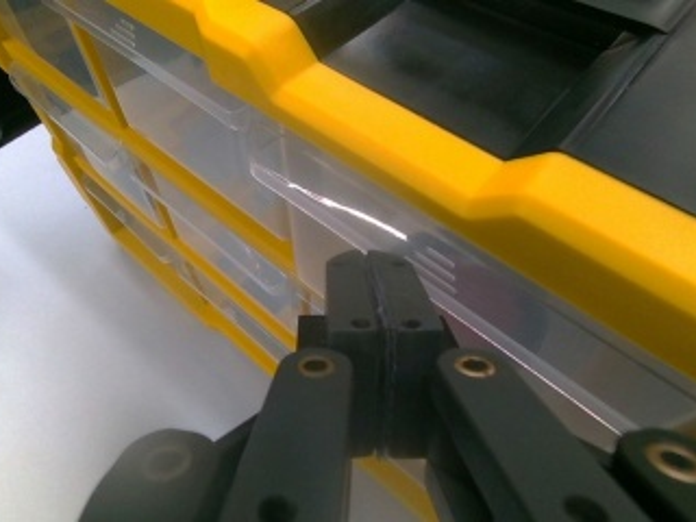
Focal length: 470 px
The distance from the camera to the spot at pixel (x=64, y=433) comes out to 0.35 m.
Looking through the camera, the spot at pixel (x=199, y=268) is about 0.30 m away.
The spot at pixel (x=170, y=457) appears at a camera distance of 0.06 m.
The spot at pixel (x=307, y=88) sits 0.11 m from the camera.
